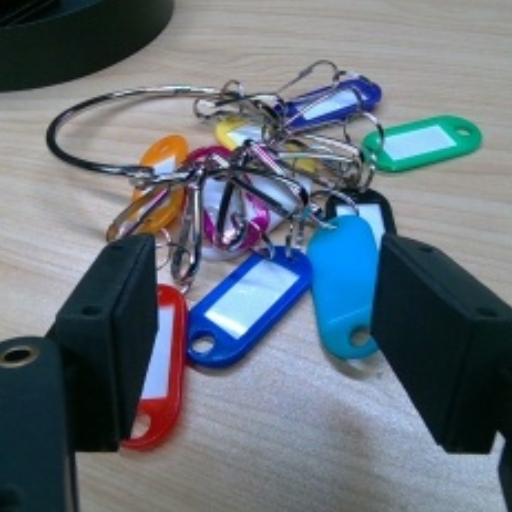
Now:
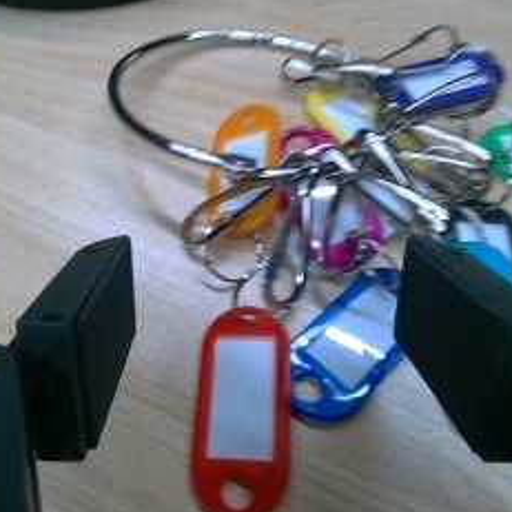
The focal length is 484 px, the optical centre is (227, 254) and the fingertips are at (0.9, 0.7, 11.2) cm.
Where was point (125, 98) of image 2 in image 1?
[61, 142]
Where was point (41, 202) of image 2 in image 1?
out of view
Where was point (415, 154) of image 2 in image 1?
[293, 153]
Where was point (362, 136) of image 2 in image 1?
[247, 144]
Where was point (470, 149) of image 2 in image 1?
[345, 147]
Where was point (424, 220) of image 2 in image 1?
[305, 206]
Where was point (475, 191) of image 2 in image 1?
[351, 181]
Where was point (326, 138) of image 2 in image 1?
[223, 152]
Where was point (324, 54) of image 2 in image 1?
[227, 93]
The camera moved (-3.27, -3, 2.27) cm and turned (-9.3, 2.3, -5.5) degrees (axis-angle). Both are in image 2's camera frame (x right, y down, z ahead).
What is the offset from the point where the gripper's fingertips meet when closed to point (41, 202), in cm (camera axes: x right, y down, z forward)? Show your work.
Same point in image 1: out of view, so can't triangulate
Depth by eye ~ 14.3 cm
Right of the camera = (x - centre x) * depth / focal length = (41 - 227) * 14.3 / 484 = -5.5 cm
Down from the camera = (y - centre y) * depth / focal length = (202 - 254) * 14.3 / 484 = -1.5 cm
From the fingertips = (right, down, depth) - fingertips = (-5.5, -1.5, 14.3) - (0.9, 0.7, 11.2) = (-6.4, -2.2, 3.1) cm
Between the fingers? no
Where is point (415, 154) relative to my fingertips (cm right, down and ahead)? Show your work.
Same point in image 1: (293, 153)
Lens distortion: small
With the camera's turn undone = (293, 153) rotated by (9.3, -2.3, 5.5) degrees = (290, 75)
Shift in x = 290 - 415 = -125 px
Pixels from centre = 290 - 227 = 63 px
Depth = (focal length * move right - pixels from centre * move ahead) / shift = (484 * (-3.27) - 63 * 2.27) / (-125) = (-1582.68 - 143.01) / (-125) = -1725.69 / (-125) = 13.8 cm
Right of the camera = (x - centre x) * depth / focal length = (415 - 227) * 13.8 / 484 = 5.4 cm
Down from the camera = (y - centre y) * depth / focal length = (154 - 254) * 13.8 / 484 = -2.9 cm
From the fingertips = (right, down, depth) - fingertips = (5.4, -2.9, 13.8) - (0.9, 0.7, 11.2) = (4.5, -3.6, 2.6) cm
Between the fingers? no
